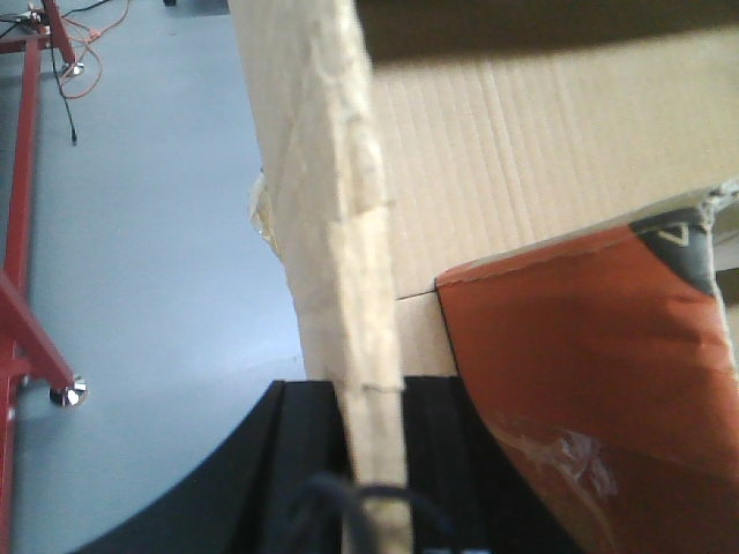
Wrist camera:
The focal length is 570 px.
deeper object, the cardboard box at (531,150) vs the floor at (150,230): the floor
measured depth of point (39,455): 102.1 cm
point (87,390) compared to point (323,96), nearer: point (323,96)
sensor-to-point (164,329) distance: 106.7 cm
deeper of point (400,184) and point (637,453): point (400,184)
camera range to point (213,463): 8.3 cm
